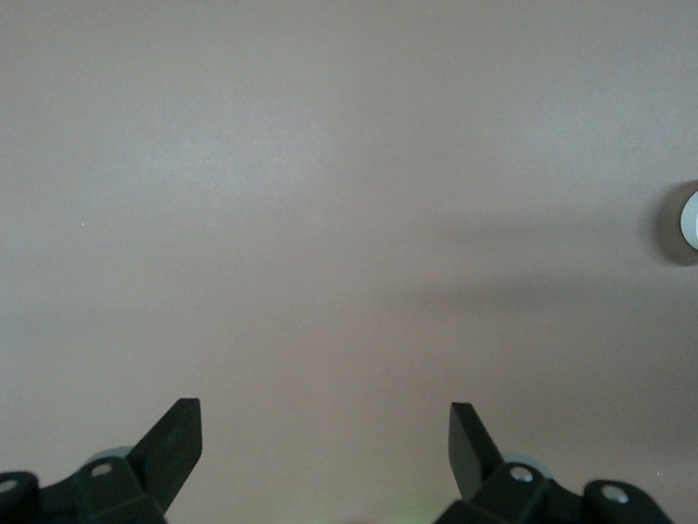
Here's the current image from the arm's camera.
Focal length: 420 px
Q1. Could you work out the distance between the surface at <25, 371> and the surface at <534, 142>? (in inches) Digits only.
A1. 33.0

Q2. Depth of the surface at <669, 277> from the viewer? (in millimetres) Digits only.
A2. 603

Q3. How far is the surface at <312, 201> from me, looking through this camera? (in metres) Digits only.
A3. 0.602

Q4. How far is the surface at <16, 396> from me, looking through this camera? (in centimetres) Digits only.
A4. 66.5

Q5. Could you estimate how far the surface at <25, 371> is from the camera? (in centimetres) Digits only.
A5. 65.7

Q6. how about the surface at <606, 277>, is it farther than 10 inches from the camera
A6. yep

